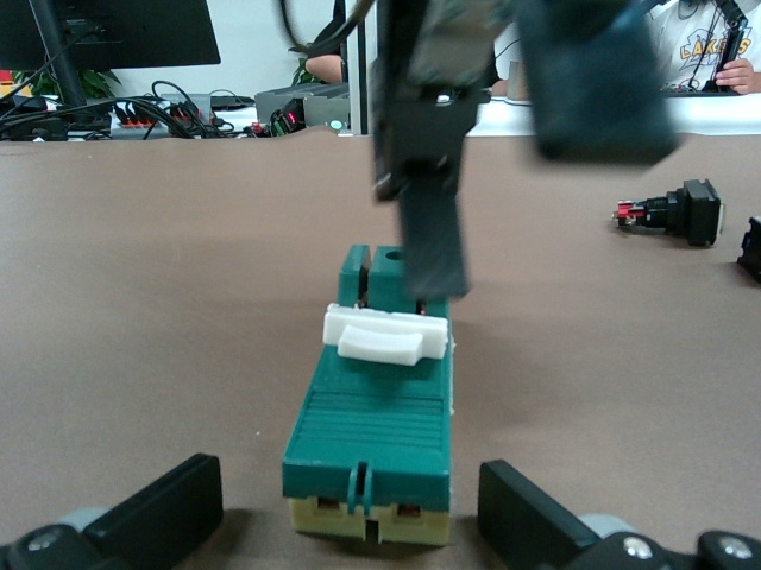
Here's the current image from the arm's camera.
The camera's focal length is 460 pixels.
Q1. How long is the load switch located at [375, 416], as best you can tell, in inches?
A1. 4

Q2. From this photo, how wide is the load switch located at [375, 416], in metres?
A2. 0.04

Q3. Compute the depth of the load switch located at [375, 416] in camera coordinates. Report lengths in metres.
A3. 0.13

